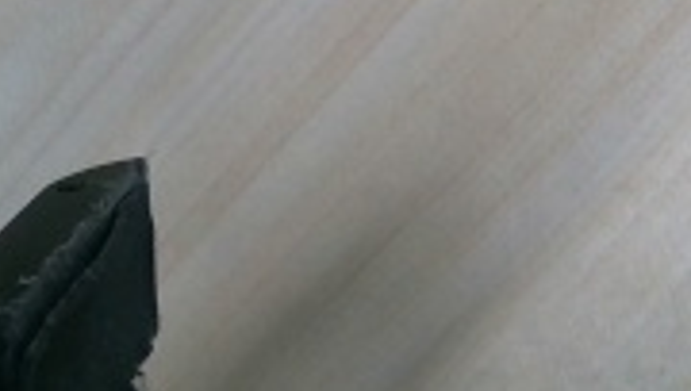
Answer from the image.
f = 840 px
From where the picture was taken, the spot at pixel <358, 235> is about 14.9 cm away.
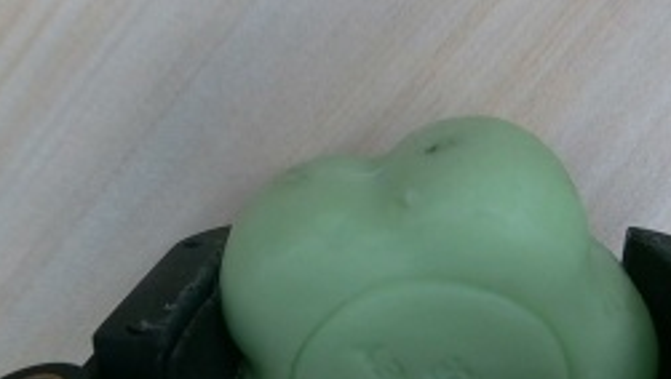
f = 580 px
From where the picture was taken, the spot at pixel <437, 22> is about 12.5 cm away.
